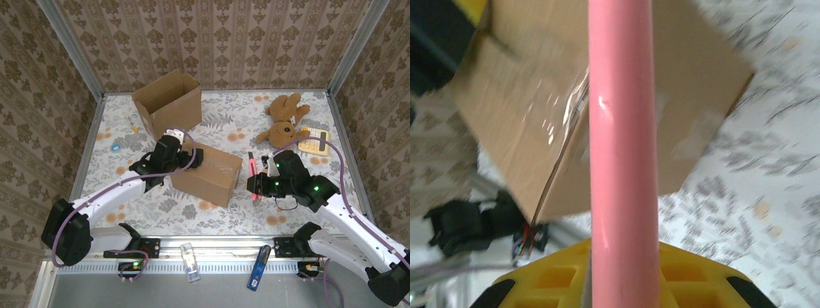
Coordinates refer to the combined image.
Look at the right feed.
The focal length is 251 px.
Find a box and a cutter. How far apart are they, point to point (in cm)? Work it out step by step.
Box: pixel (538, 84), depth ≈ 13.1 cm
Cutter: pixel (622, 140), depth ≈ 4.6 cm
Gap in the image plane ≈ 5.4 cm
Depth gap = 13.1 - 4.6 = 8.5 cm
Distance = sqrt(gap in the image plane^2 + depth gap^2) = sqrt(5.4^2 + 8.5^2) = 10.1 cm
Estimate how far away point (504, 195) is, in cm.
53.3
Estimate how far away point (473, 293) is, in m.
0.741
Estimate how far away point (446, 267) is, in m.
0.699
